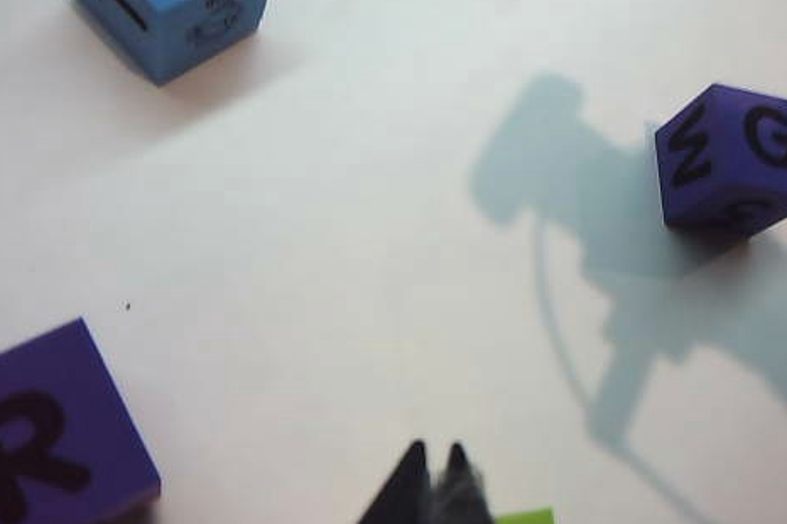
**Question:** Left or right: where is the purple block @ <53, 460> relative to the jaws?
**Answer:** That's left.

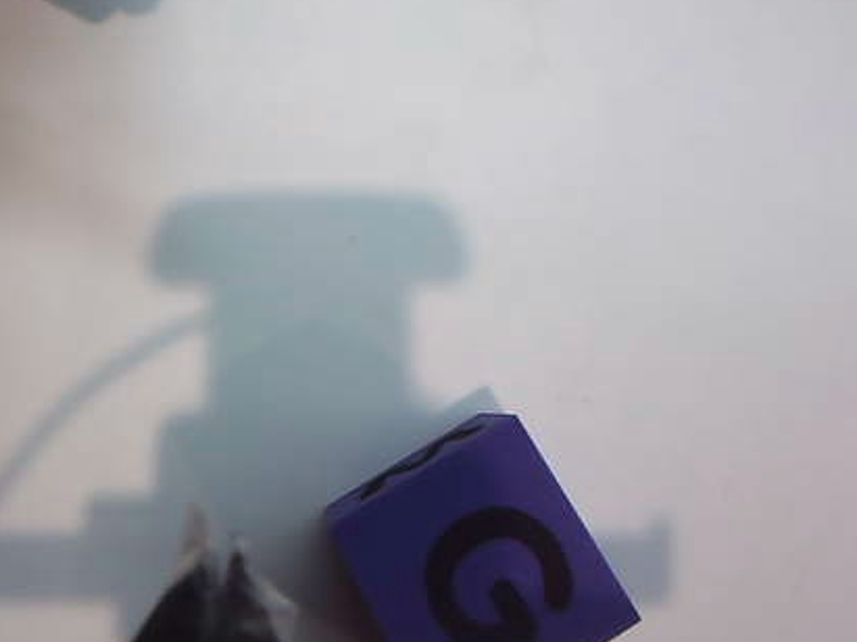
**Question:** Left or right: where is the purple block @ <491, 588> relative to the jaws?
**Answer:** That's right.

